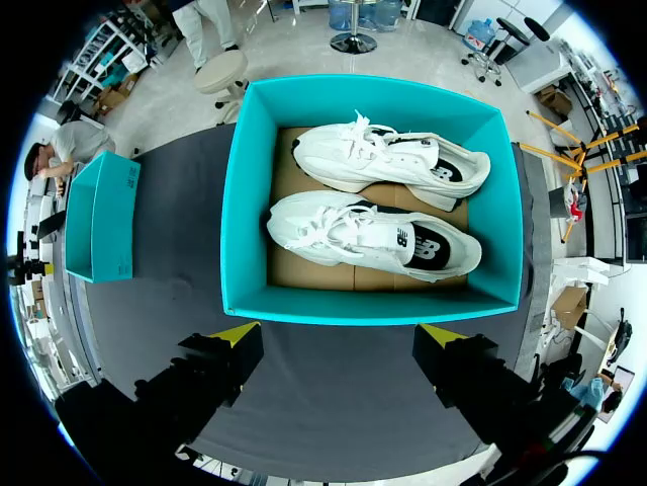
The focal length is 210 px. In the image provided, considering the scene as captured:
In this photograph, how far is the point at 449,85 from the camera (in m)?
1.108

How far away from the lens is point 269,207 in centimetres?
33.5

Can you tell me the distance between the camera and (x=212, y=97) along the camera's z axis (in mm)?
1107

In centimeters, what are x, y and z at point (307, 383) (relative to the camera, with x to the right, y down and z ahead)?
(-6.1, 25.6, 34.5)

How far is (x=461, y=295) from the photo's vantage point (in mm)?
298

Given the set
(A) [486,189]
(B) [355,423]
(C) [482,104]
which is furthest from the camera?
(B) [355,423]

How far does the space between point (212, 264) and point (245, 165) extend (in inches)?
8.24

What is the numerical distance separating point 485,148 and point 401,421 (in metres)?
0.571

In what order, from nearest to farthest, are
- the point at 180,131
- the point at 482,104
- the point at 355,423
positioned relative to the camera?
the point at 482,104 < the point at 355,423 < the point at 180,131

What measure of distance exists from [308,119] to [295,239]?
0.688 ft

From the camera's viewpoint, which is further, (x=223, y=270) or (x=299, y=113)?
(x=299, y=113)

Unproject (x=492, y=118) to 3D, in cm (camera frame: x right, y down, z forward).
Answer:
(24.0, -20.4, 22.0)

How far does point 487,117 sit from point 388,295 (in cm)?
33.0

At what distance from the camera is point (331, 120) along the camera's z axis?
0.310 m

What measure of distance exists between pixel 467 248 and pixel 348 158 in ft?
0.640

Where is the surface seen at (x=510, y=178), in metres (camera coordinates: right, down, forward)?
(0.239, -0.099, 0.215)

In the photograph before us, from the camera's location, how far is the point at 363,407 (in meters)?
0.347

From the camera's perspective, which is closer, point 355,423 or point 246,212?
point 246,212

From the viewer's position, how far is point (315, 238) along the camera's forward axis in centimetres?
24.2

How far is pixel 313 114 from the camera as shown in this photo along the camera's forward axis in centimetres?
29.3

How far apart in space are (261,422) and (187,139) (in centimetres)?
67.0

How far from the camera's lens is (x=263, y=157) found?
0.286 m

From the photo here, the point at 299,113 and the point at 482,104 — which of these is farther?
the point at 299,113
